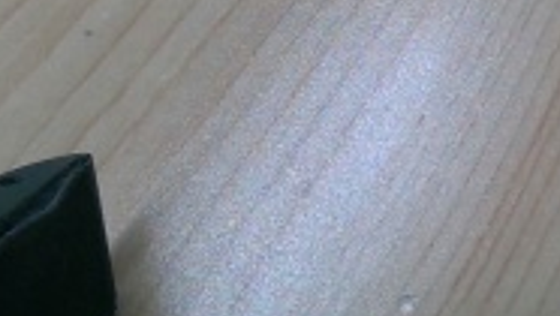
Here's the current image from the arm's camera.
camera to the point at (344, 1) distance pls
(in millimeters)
117 millimeters, roughly.
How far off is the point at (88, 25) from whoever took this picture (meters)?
Maybe 0.122 meters.
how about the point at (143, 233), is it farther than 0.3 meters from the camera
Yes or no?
No.
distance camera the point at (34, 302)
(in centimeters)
It's 7.5 centimeters away.
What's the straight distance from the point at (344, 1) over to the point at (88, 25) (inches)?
I'd say 1.8 inches.
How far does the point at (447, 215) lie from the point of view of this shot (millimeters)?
Its depth is about 98 millimeters.
